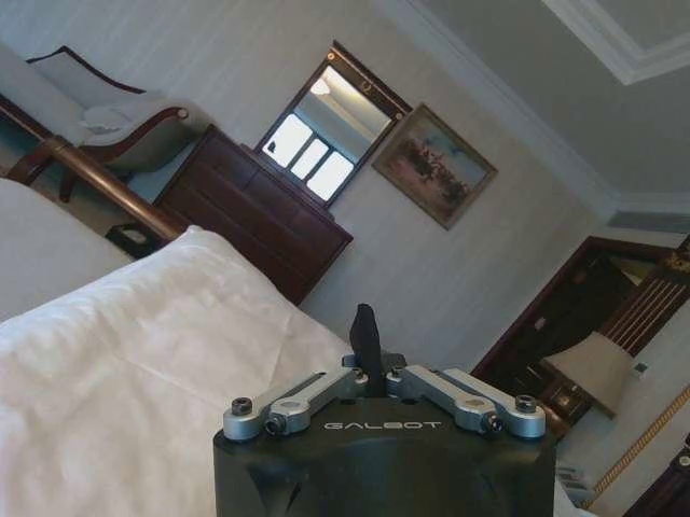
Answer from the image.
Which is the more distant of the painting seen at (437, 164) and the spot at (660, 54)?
the painting seen at (437, 164)
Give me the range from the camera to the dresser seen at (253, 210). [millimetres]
2748mm
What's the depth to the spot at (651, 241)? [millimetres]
2856mm
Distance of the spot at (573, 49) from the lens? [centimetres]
238.0cm
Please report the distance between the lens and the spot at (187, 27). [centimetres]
295.6cm
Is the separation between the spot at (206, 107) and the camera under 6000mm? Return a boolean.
true
